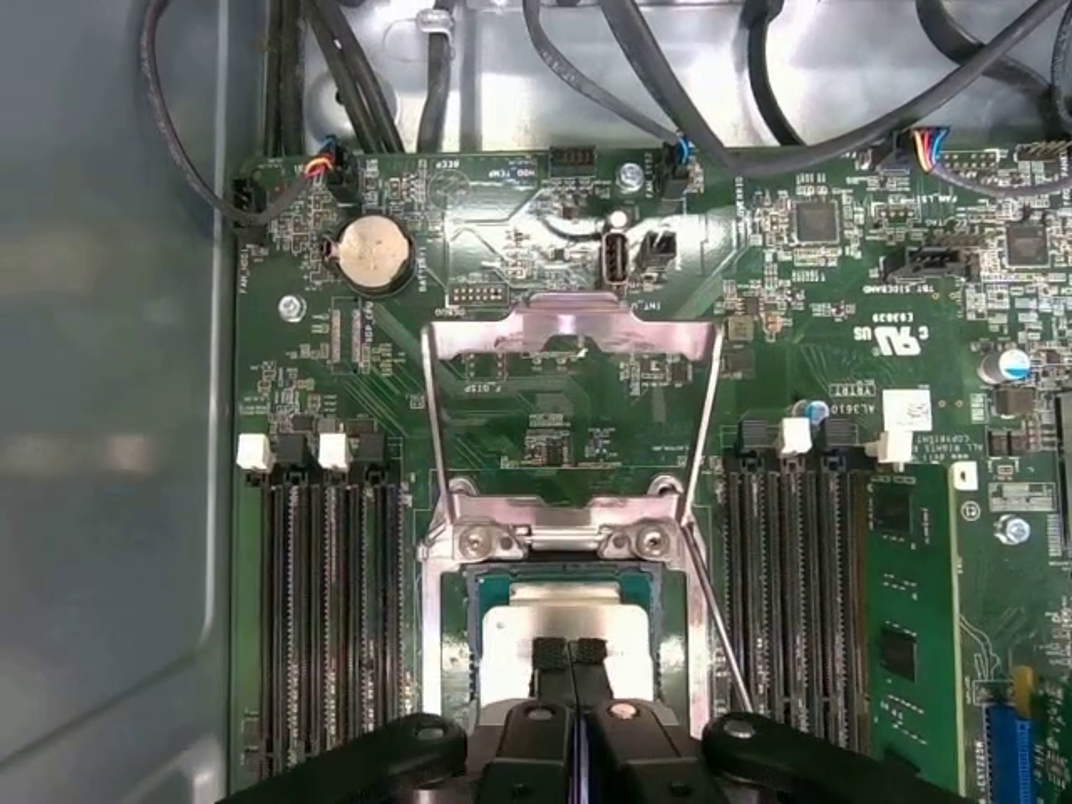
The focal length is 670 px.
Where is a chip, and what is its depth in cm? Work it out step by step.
Pixel: (816, 216)
Opposite edges: (817, 201), (817, 243)
Apparent span = 243 − 201 = 42 px
Physical span ≈ 1.2 cm
Distance = focal length × physical span / apparent span = 670 × 1.2 / 42 = 19.1 cm
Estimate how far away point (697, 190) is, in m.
0.185
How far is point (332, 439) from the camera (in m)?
0.164
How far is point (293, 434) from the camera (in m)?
0.166
